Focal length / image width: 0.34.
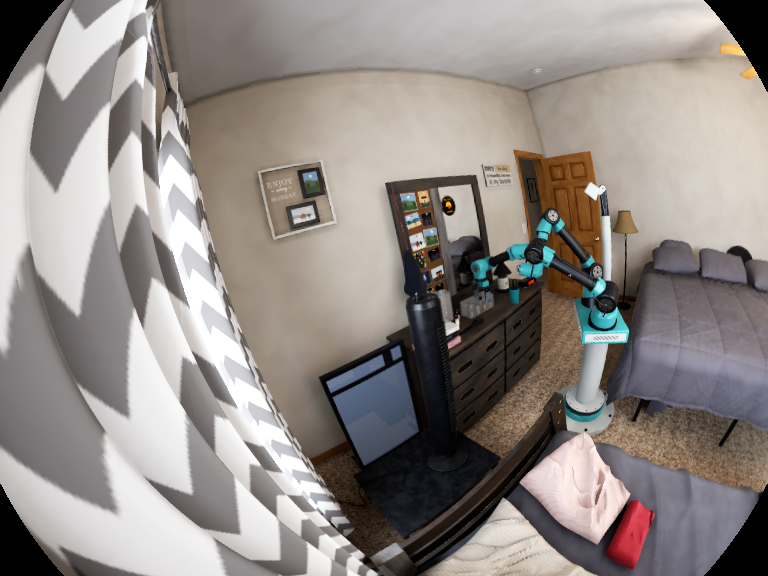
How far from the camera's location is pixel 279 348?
1411mm

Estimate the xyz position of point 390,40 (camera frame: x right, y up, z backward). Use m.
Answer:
(0.041, 1.562, -1.108)

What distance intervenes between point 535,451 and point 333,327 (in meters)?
1.316

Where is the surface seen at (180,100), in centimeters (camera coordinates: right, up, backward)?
(-56.3, 51.9, -42.3)

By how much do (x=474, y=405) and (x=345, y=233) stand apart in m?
1.452

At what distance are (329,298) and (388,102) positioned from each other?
1.479 meters

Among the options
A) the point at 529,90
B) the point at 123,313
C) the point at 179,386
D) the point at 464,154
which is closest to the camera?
the point at 123,313

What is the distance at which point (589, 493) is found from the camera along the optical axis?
447mm

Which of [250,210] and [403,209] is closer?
[250,210]

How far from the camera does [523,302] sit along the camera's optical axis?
181.2 cm

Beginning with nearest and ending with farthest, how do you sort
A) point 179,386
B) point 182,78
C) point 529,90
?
point 179,386
point 182,78
point 529,90

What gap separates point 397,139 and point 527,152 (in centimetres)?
207.7

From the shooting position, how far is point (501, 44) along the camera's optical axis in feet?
4.206

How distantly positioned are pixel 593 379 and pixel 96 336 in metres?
1.999

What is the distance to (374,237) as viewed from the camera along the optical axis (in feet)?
5.454

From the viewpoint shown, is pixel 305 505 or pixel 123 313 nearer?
pixel 123 313

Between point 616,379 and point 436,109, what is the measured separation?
2.499m

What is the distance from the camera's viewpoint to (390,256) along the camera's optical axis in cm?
174.4

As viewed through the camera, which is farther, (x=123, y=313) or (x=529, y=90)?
(x=529, y=90)

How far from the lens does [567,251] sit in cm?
299.7

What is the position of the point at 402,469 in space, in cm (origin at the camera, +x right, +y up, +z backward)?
(10.2, -100.0, -118.7)

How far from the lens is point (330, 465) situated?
1.577m

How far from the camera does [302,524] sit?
9.89 inches
